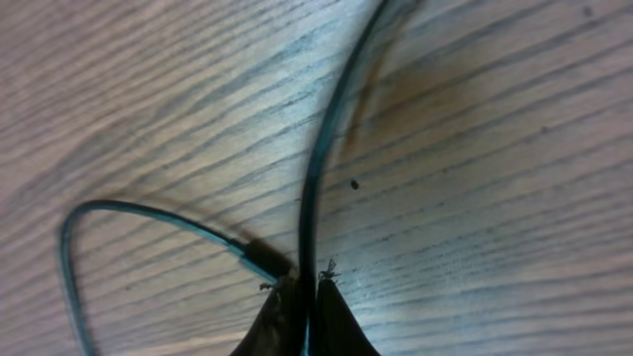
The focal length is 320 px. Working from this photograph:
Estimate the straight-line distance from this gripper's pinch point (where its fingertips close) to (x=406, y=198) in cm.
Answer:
5.8

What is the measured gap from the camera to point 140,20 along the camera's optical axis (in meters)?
0.13

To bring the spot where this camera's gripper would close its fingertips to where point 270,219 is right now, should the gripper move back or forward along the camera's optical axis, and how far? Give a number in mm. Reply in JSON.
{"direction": "forward", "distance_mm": 50}

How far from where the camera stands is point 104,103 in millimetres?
142

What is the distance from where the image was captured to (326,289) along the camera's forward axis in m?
0.08

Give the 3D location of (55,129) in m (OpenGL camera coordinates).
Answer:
(-0.122, 0.023, -0.150)

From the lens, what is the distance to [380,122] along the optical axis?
12.3 cm

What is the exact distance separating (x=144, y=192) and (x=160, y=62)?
6.1 centimetres

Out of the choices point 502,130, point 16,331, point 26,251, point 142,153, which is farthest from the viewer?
point 16,331

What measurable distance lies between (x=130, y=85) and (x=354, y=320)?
0.13 m

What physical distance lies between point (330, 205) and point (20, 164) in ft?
0.52

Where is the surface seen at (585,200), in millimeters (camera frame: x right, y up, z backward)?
(101, -9, -119)

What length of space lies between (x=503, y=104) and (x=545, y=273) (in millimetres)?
72

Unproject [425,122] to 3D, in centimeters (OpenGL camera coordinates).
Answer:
(4.2, 2.0, -12.0)

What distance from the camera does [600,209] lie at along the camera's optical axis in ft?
0.39

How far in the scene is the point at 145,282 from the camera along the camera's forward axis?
169 mm

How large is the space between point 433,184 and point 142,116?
127 millimetres

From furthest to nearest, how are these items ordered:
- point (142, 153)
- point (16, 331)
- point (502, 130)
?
point (16, 331), point (142, 153), point (502, 130)

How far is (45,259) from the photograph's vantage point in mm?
178

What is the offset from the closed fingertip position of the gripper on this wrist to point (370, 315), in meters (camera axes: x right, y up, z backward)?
(0.027, -0.031, -0.056)

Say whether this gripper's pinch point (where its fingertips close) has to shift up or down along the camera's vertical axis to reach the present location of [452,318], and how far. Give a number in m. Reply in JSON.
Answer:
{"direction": "down", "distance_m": 0.029}

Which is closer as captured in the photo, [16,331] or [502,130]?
[502,130]

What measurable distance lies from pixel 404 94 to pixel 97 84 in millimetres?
131

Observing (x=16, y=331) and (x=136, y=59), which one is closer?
(x=136, y=59)

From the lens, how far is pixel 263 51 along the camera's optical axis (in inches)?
4.85

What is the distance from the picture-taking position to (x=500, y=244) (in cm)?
12.9
